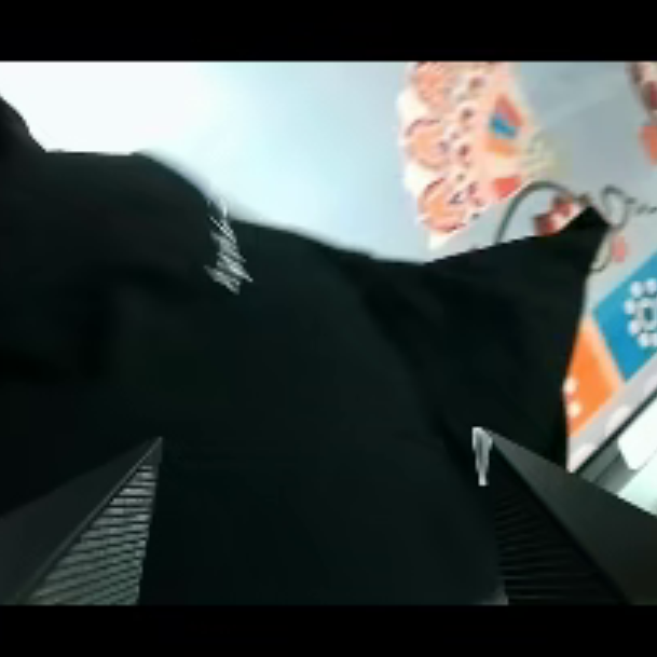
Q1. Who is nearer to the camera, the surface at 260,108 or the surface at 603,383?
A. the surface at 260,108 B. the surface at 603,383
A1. A

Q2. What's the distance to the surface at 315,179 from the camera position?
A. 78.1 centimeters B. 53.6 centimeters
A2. B

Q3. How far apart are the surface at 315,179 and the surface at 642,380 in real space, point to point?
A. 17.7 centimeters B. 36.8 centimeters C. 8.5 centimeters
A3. B

